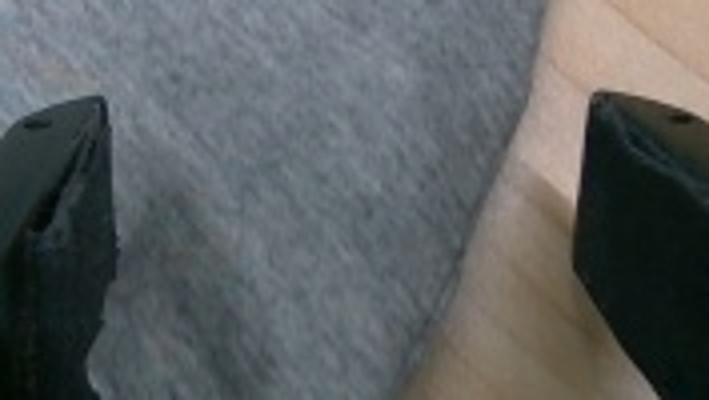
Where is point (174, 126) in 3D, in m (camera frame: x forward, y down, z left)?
(0.111, -0.010, 0.023)

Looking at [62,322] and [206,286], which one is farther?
[206,286]

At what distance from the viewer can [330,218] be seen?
10.9 centimetres

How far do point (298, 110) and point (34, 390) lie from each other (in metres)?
0.055

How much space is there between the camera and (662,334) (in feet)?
0.266

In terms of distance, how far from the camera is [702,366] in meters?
0.076

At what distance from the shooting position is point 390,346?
0.348 feet

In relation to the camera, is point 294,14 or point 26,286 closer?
point 26,286

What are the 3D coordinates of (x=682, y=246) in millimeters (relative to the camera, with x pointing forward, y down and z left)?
(77, 4, -27)

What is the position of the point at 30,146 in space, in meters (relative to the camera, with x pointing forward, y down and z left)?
(0.079, -0.005, 0.030)

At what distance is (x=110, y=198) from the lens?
8.9 centimetres

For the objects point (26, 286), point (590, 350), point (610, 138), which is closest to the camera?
point (26, 286)

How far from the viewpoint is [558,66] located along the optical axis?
119 mm

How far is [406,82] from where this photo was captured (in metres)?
0.116

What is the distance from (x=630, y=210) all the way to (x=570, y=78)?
3.8 centimetres

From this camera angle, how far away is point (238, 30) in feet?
0.382

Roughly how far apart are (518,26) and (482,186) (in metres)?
0.024

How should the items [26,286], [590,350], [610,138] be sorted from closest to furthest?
[26,286]
[610,138]
[590,350]

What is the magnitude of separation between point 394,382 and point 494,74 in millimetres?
42

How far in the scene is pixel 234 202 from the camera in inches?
4.27

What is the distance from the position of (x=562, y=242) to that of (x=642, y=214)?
0.029m

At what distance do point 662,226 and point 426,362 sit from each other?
0.122 ft
